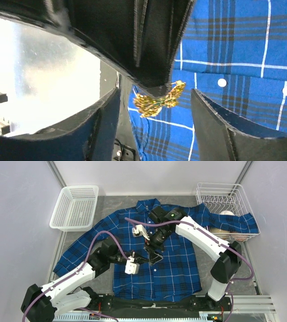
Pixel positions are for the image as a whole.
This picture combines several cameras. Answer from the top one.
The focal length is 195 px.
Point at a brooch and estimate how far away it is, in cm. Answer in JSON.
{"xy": [150, 107], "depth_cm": 14.9}
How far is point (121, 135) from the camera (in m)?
0.417
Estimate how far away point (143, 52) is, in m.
0.116
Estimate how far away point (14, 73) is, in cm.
58.0
